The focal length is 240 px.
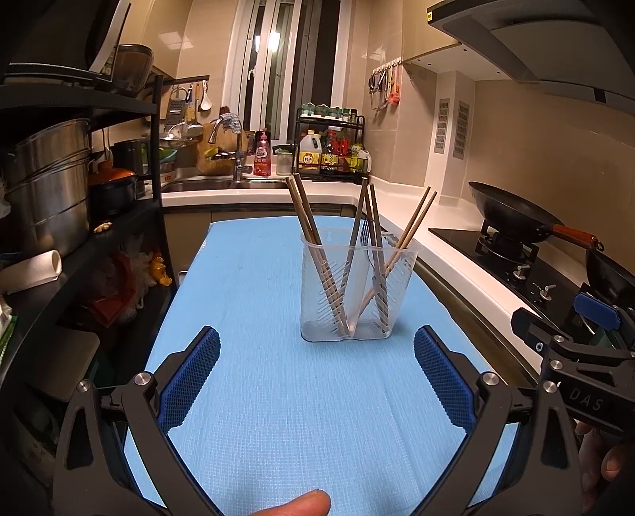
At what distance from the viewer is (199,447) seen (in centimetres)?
17.3

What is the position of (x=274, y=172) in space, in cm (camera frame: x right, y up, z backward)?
(-26.6, 51.8, -140.2)

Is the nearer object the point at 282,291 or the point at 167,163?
the point at 282,291

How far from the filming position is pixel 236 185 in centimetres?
119.9

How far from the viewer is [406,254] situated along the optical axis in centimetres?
30.0

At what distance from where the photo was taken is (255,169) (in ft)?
4.356

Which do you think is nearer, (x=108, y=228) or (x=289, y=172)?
(x=108, y=228)

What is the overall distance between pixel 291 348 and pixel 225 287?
18.9 cm

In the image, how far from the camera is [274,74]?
1.230 m

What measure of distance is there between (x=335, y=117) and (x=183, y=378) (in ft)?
4.796

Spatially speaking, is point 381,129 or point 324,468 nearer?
point 324,468

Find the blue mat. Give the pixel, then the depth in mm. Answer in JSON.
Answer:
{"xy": [278, 397], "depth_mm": 252}

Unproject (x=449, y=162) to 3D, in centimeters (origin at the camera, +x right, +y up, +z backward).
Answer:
(63.6, 46.2, -99.5)

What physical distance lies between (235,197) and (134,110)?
1.714ft

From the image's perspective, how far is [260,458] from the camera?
178mm

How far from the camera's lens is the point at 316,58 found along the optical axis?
1208 millimetres

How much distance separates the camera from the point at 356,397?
10.22 inches

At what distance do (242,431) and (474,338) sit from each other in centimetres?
44.5

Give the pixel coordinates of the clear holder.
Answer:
(359, 286)
